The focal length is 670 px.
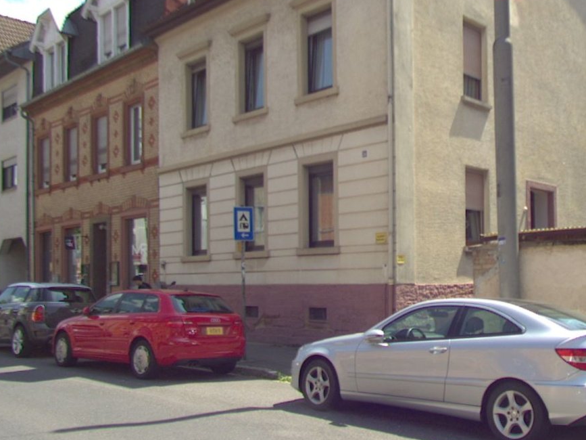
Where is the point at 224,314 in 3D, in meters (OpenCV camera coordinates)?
(-1.10, 1.53, 11.35)

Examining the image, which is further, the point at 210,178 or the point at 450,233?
the point at 210,178

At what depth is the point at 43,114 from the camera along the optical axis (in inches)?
1021

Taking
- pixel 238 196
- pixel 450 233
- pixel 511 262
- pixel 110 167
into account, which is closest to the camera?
pixel 511 262

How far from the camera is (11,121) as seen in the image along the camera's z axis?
28.7 meters

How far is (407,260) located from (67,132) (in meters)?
15.8

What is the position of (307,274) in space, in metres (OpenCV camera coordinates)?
(0.34, 1.13, 14.55)

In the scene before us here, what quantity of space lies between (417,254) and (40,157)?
17.8 meters

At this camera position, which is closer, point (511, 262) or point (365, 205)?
point (511, 262)

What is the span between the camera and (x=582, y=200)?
1812 cm

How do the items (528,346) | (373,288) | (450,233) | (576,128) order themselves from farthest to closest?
(576,128), (450,233), (373,288), (528,346)

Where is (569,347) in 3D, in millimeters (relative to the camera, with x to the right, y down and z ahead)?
(2517, 1126, 5828)

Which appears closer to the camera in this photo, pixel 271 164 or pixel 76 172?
pixel 271 164

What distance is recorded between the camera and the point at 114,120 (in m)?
21.9

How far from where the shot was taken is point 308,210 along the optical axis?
1495cm

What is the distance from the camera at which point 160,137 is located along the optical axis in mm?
19630

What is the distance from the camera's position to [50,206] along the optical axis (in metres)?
25.2

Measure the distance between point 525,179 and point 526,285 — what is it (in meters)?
6.44

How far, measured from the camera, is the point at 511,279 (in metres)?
10.2

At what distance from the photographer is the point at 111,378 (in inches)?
452

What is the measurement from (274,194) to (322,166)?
1.50 metres

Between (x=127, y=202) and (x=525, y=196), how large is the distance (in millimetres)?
11629

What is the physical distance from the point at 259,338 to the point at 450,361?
30.6 feet
